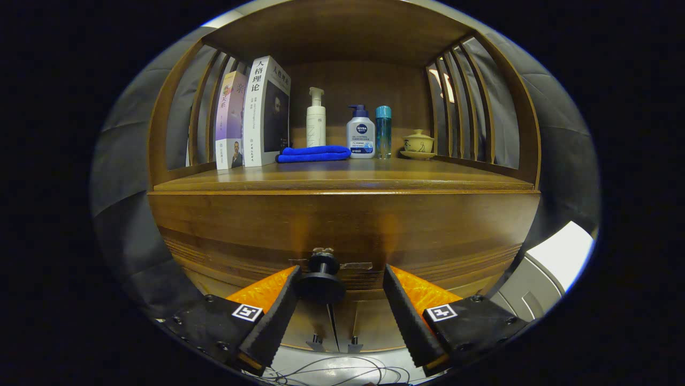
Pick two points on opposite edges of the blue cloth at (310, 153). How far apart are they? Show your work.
Actual span ≈ 13.5 cm
Edges: (277, 155), (351, 152)
Span in the image = √((351 − 277)² + (155 − 152)²) = 74 px
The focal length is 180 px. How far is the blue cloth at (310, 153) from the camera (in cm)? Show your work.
Depth = focal length × actual span ÷ span in the image = 180 × 13.5 ÷ 74 = 32.8 cm
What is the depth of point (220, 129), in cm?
22.8
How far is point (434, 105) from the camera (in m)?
0.377
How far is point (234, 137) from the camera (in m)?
0.256
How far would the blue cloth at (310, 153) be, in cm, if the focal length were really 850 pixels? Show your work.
Depth = focal length × actual span ÷ span in the image = 850 × 13.5 ÷ 74 = 155.1 cm
